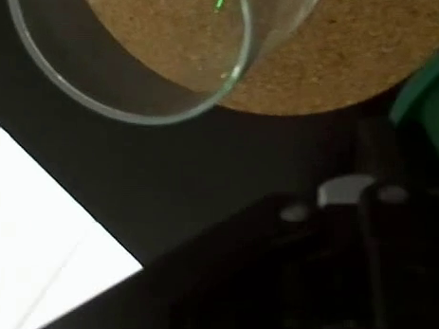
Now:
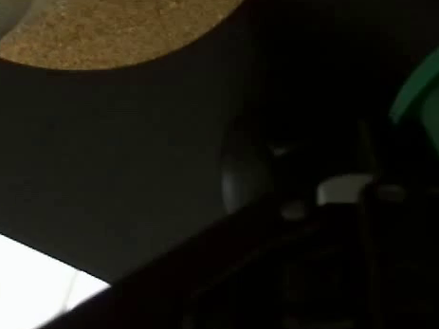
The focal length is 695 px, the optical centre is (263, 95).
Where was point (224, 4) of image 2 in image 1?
[357, 93]
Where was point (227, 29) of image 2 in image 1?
[348, 112]
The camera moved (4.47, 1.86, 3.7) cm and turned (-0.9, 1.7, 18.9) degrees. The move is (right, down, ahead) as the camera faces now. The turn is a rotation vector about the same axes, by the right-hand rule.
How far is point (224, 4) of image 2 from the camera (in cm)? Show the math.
In image 1: (357, 93)
Lens distortion: small
With the camera's turn undone = (357, 93) rotated by (0.9, -1.7, -18.9) degrees = (329, 55)
Parallax in x = 329 - 224 = 105 px
Pixels from centre = 329 - 263 = 66 px
Depth = (focal length · move right - pixels from centre · move ahead) / parallax = (695 · 4.47 - 66 · 3.7) / 105 = (3106.65 - 244.2) / 105 = 2862.45 / 105 = 27.3 cm
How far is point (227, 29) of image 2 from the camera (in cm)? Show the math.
In image 1: (348, 112)
Lens distortion: small
With the camera's turn undone = (348, 112) rotated by (0.9, -1.7, -18.9) degrees = (327, 76)
Parallax in x = 327 - 227 = 100 px
Pixels from centre = 327 - 263 = 64 px
Depth = (focal length · move right - pixels from centre · move ahead) / parallax = (695 · 4.47 - 64 · 3.7) / 100 = (3106.65 - 236.8) / 100 = 2869.85 / 100 = 28.7 cm
